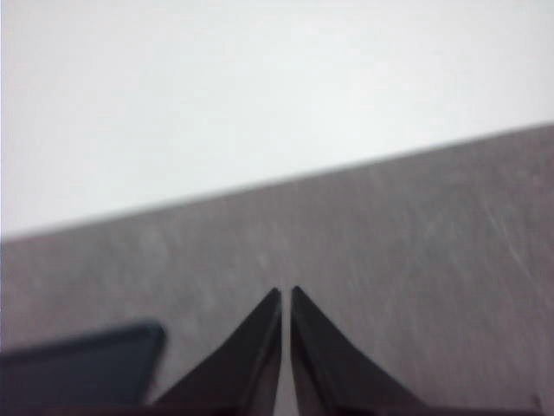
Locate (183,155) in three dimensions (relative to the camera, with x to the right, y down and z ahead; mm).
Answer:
(-181, -93, 706)

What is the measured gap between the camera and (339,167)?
728 millimetres

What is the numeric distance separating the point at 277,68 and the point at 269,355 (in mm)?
610

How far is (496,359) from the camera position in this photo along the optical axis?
0.980ft

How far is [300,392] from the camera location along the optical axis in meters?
0.103

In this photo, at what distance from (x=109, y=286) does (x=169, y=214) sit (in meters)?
0.226

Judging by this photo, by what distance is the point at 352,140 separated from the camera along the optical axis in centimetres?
70.6

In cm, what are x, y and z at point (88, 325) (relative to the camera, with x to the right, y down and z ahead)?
(-22.4, 13.6, 45.0)

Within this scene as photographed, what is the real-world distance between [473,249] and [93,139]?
0.616 metres

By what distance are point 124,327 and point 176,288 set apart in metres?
0.077

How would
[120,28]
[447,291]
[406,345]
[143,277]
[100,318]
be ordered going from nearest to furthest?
[406,345]
[447,291]
[100,318]
[143,277]
[120,28]

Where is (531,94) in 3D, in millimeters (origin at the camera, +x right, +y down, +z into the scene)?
(430, -194, 680)

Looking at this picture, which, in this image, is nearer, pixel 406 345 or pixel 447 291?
pixel 406 345

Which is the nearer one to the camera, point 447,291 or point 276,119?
point 447,291

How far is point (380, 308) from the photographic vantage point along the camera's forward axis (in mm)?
377

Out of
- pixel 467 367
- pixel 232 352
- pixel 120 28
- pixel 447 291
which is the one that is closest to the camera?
pixel 232 352

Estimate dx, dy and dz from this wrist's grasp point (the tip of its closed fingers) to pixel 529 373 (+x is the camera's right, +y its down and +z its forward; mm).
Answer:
(176, 91, 158)

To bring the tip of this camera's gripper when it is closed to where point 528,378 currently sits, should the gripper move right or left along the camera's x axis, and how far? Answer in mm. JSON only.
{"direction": "right", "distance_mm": 173}

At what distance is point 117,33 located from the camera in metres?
0.607

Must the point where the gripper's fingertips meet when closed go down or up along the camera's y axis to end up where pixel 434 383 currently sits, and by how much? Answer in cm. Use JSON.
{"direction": "down", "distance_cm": 10.1}

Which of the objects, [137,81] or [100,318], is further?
[137,81]

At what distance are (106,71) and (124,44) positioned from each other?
0.173ft

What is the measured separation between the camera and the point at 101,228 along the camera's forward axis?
73.0cm

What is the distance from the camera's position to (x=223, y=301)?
0.440 m

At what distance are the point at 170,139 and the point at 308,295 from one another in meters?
0.413

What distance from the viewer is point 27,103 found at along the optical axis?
648 mm

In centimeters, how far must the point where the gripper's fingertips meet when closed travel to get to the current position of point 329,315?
27.4
